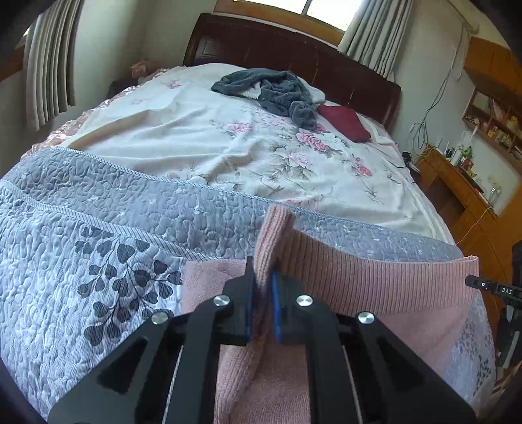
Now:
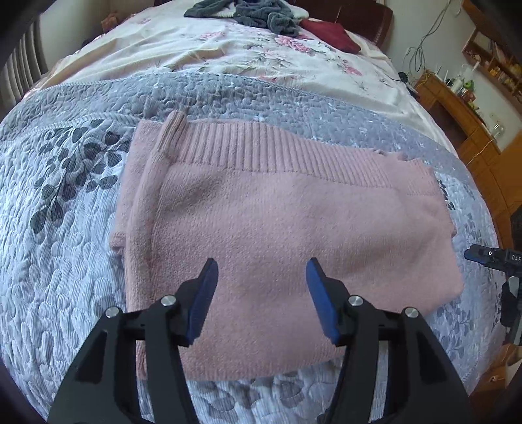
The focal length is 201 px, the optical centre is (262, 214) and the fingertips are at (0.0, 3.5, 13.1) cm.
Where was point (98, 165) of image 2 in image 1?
[150, 293]
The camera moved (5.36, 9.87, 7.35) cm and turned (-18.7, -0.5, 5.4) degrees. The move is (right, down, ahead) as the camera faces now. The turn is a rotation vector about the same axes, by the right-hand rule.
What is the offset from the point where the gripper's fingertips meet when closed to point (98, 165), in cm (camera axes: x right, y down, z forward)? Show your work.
Same point in image 1: (150, 293)
Lens distortion: too large to triangulate
Depth by eye ~ 17.0 cm
Right of the camera ~ -19.1 cm
Down from the camera ~ -5.7 cm
From the fingertips = (right, down, depth) - fingertips = (-19.1, -5.7, 17.0) - (0.0, 3.5, 13.1) = (-19.1, -9.2, 3.9) cm
Would the fingertips close on that exact spot? no
